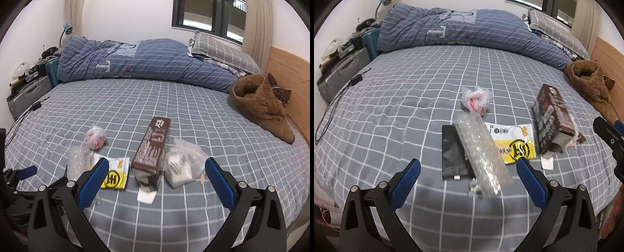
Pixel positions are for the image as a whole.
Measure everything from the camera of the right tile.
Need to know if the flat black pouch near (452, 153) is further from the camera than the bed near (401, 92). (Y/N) N
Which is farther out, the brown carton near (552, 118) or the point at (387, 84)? the point at (387, 84)
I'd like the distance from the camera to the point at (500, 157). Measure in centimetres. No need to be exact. 17 cm
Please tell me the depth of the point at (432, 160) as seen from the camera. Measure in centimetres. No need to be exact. 20 cm
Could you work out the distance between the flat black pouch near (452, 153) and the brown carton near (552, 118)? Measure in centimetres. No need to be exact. 20 cm
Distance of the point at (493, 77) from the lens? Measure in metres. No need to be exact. 0.40 m
